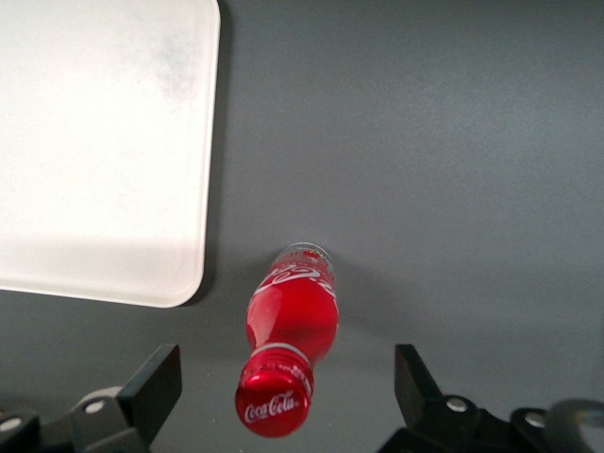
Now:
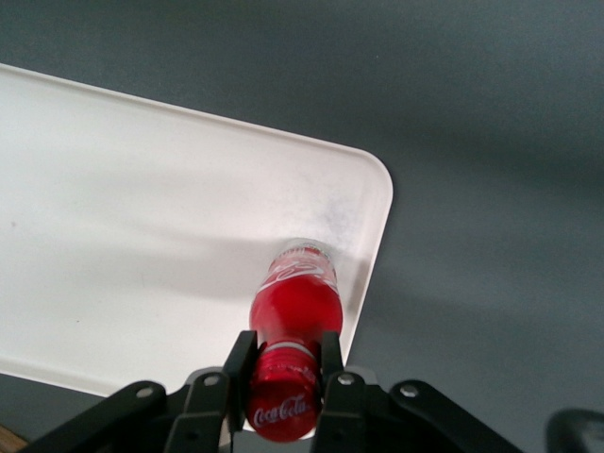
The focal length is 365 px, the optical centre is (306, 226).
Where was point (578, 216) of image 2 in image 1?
[425, 13]
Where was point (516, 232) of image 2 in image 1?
[363, 41]
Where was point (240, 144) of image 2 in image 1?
out of view
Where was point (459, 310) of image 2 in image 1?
[321, 137]
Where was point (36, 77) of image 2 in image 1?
out of view
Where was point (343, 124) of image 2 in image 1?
out of view
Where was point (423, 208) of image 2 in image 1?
[261, 29]
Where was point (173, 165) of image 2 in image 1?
[1, 22]
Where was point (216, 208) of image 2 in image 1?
[53, 62]
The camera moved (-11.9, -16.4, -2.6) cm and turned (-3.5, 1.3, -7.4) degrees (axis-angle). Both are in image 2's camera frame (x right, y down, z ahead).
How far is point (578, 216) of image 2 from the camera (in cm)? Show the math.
Same point in image 1: (425, 13)
Lens distortion: small
With the camera's turn undone = (425, 13) rotated by (3.5, -1.3, 7.4) degrees = (449, 1)
Shift in y = 1 - 216 = -215 px
Pixels from centre = 1 - 226 = -225 px
Depth = (focal length * move down - pixels from centre * move ahead) / shift = (365 * (-16.4) - (-225) * (-2.6)) / (-215) = (-5986 - 585) / (-215) = -6571 / (-215) = 30.6 cm
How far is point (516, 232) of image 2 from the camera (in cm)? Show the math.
Same point in image 1: (363, 41)
Lens distortion: small
With the camera's turn undone = (363, 41) rotated by (3.5, -1.3, 7.4) degrees = (382, 22)
Shift in y = 22 - 232 = -210 px
Pixels from centre = 22 - 226 = -204 px
Depth = (focal length * move down - pixels from centre * move ahead) / shift = (365 * (-16.4) - (-204) * (-2.6)) / (-210) = (-5986 - 530.4) / (-210) = -6516.4 / (-210) = 31.0 cm
